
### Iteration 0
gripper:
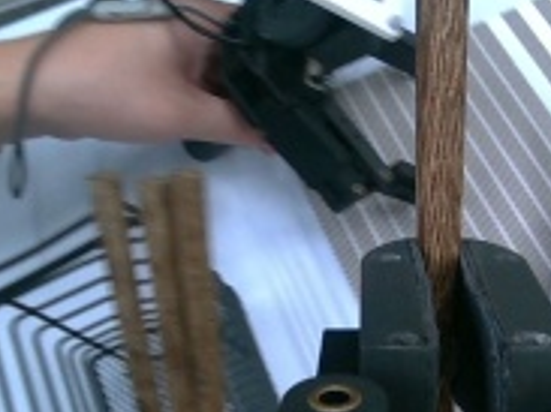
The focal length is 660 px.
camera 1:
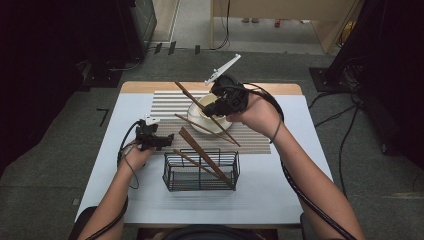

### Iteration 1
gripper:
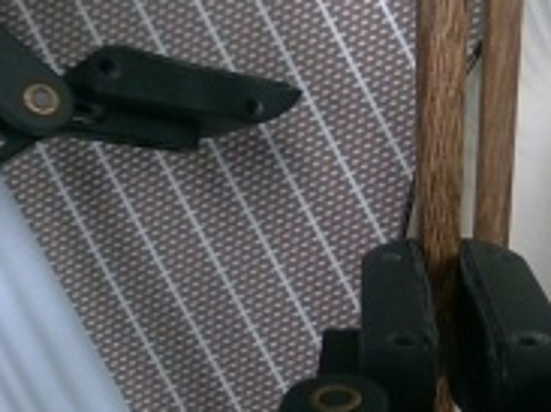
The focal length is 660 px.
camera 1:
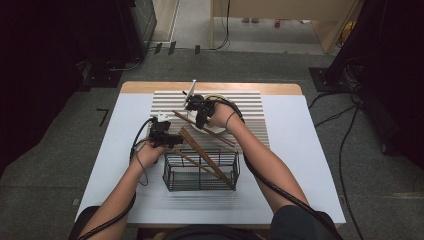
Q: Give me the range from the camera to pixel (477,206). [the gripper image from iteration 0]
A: About 0.359 m
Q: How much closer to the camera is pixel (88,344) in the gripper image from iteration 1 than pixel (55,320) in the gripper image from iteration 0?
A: 0.193 m
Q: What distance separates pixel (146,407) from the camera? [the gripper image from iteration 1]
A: About 0.167 m
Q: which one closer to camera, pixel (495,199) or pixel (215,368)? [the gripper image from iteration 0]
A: Pixel (215,368)
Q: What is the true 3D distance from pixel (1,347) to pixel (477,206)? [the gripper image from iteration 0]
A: About 0.276 m
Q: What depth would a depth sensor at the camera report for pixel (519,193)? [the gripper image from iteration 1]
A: About 0.137 m
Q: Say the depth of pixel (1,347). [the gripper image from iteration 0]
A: About 0.385 m
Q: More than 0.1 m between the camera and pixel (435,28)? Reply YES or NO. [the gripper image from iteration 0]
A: NO
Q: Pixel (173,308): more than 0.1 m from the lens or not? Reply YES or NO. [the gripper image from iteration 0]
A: YES
